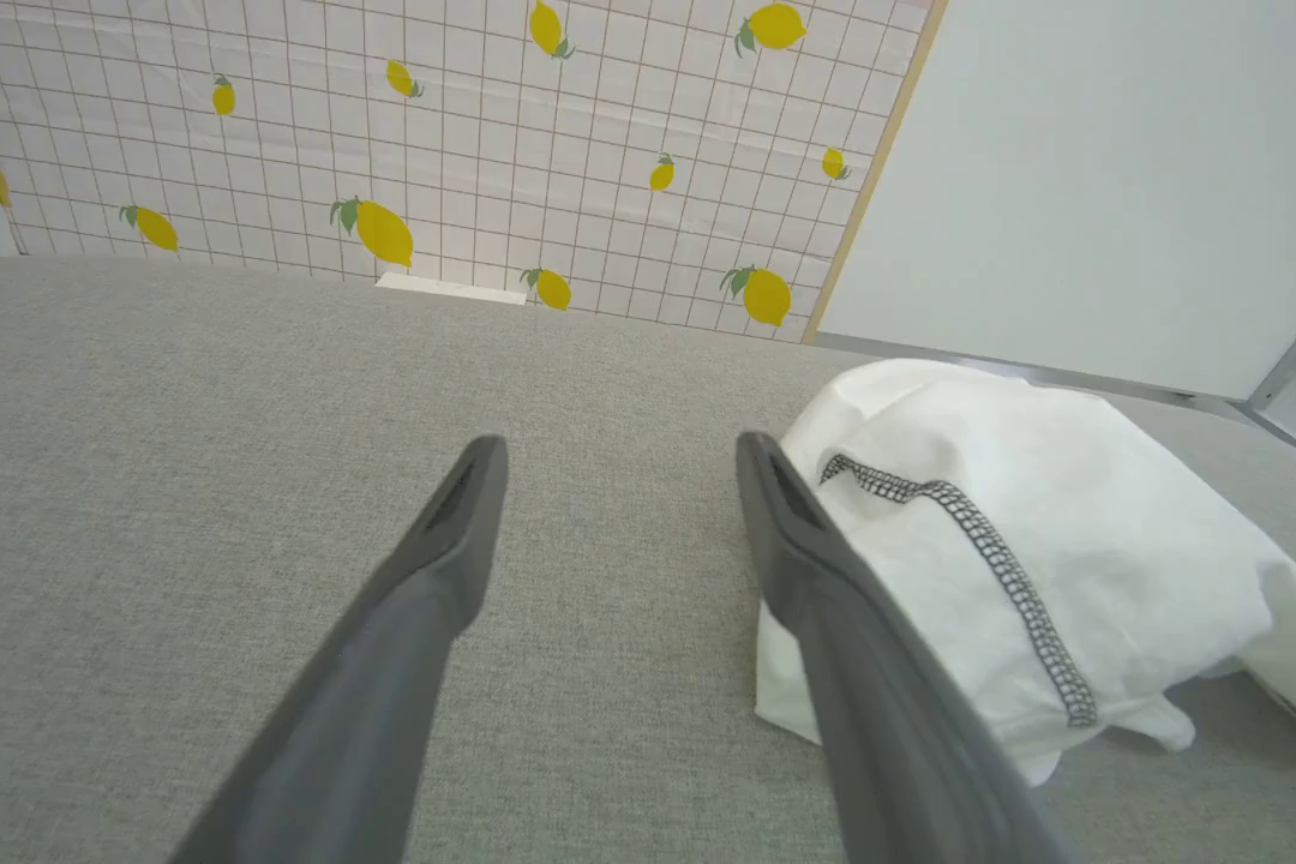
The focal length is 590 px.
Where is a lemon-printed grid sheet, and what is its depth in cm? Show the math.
Position in the image: (595, 154)
Endpoints: (0, 170), (867, 170)
Size in the image = 867 − 0 = 867 px
Real size ≈ 124.6 cm
Depth = focal length × real size / size in the image = 590 × 124.6 / 867 = 84.8 cm
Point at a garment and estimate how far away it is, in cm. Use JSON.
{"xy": [1086, 580], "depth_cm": 15.4}
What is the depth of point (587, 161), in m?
0.817
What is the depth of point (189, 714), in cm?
15.8
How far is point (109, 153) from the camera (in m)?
0.801
